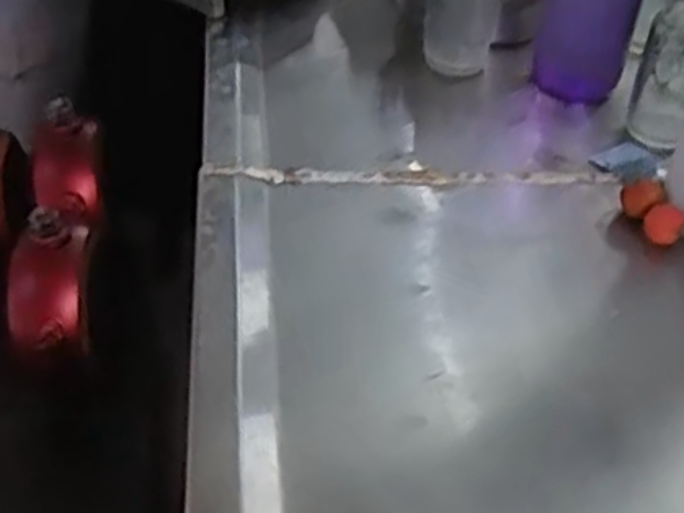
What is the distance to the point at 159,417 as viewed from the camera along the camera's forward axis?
2.537ft

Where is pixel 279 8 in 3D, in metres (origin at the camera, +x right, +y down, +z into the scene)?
(-0.052, -0.211, 0.844)

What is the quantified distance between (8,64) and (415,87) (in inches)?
45.58

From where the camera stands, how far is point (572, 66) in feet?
2.52

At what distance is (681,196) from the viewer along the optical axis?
0.61 metres

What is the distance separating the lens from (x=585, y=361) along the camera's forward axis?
0.66 m

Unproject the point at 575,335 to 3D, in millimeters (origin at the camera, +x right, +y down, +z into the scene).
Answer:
(164, 56, 662)

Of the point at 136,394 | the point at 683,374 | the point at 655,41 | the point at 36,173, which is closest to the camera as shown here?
the point at 683,374

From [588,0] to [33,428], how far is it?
1.820 feet

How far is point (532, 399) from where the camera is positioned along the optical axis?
0.67 metres

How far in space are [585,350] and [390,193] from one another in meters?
0.17

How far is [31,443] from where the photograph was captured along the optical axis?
0.78 meters

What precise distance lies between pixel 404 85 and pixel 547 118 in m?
0.12

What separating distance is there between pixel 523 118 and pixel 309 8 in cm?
22.2

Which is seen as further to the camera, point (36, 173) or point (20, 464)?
point (36, 173)

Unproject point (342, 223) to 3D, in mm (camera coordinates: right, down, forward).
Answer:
(1, -22, 653)

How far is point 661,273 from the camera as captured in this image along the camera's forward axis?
25.00 inches

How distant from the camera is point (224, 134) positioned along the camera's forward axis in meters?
0.66

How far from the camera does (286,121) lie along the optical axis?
0.75m

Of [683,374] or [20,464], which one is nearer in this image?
[683,374]

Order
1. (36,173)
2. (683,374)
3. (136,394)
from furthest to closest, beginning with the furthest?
1. (36,173)
2. (136,394)
3. (683,374)

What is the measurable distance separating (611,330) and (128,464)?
1.246 ft

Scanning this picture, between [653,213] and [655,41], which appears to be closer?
[653,213]
